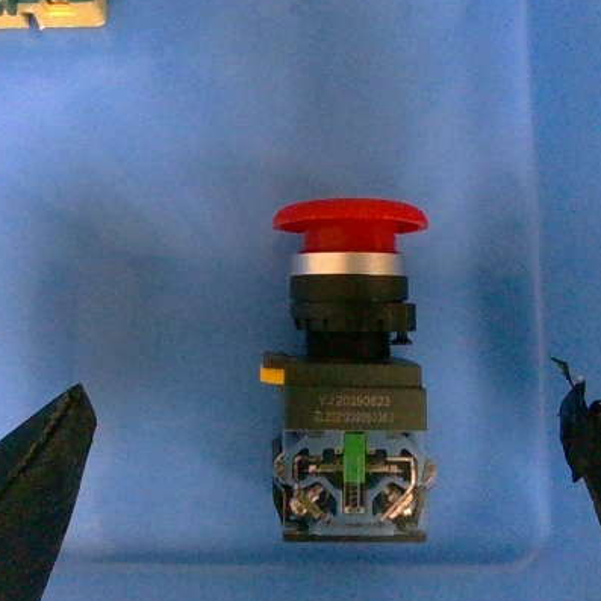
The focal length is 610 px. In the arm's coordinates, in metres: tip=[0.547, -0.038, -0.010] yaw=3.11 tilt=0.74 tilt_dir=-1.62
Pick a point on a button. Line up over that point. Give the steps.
Button: at (348, 365)
Spot straight below the gripper: (307, 396)
Error right in the picture ≈ 0.009 m
Error up in the picture ≈ 0.006 m
Picture right, in the arm's axes = (cos(yaw), sin(yaw)) = (cos(3.11), sin(3.11)) = (-1.000, 0.032)
Picture up, in the arm's axes = (-sin(yaw), cos(yaw)) = (-0.032, -1.000)
Move = error right × picture right + error up × picture up = 0.009 × (-1.000, 0.032) + 0.006 × (-0.032, -1.000) = (-0.009, -0.006) m
New position = tip + move = (0.547, -0.038) + (-0.009, -0.006) = (0.538, -0.044) m
Length of the move = √((-0.009)² + (-0.006)²) = 0.011 m
Lined up before moving (within 0.02 m)? 0.011 < 0.02, so yes
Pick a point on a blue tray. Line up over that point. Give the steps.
Blue tray: at (91, 274)
Spot straight below the gripper: (307, 396)
Error right in the picture ≈ -0.058 m
Error up in the picture ≈ 0.032 m
Picture right, in the arm's axes = (cos(yaw), sin(yaw)) = (cos(3.11), sin(3.11)) = (-1.000, 0.032)
Picture up, in the arm's axes = (-sin(yaw), cos(yaw)) = (-0.032, -1.000)
Move = error right × picture right + error up × picture up = -0.058 × (-1.000, 0.032) + 0.032 × (-0.032, -1.000) = (0.057, -0.034) m
New position = tip + move = (0.547, -0.038) + (0.057, -0.034) = (0.604, -0.072) m
Length of the move = √(0.057² + (-0.034)²) = 0.066 m
Lined up before moving (within 0.02 m)? 0.066 ≥ 0.02, so no
